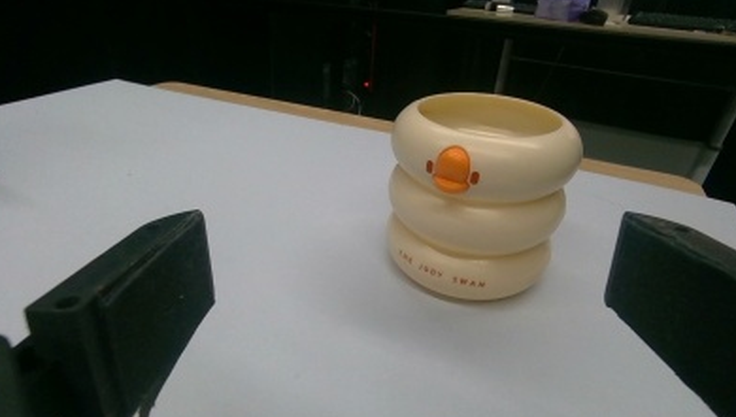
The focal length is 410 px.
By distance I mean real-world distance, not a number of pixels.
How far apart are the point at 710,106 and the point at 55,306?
176.7cm

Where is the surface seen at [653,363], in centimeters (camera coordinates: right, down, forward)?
(14.3, 7.7, 20.0)

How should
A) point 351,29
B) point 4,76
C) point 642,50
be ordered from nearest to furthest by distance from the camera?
point 642,50 → point 4,76 → point 351,29

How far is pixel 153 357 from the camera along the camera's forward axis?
0.07 metres

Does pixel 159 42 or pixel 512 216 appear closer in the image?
pixel 512 216

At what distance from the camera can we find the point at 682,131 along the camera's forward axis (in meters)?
1.39

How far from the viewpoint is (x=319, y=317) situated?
225 millimetres

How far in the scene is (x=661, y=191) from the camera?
373mm

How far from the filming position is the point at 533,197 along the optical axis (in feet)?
0.65

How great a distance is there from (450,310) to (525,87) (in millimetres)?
1559

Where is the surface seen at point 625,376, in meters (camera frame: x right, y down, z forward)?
(0.125, 0.081, 0.194)

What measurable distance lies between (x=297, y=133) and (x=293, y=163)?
8.3 centimetres

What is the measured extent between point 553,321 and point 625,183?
227mm

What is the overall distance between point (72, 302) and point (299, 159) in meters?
0.36

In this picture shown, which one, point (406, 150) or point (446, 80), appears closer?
point (406, 150)

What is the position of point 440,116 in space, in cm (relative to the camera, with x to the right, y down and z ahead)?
(4.5, -5.7, 25.5)

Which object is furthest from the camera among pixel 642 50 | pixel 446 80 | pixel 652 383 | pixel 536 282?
pixel 446 80

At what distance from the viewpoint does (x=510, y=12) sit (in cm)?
124.1

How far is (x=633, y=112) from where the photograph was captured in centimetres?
144.2

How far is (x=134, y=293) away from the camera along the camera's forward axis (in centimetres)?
6.2

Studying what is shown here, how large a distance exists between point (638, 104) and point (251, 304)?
5.326 feet

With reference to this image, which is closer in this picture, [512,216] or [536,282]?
[512,216]

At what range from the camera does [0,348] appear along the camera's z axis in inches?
2.05
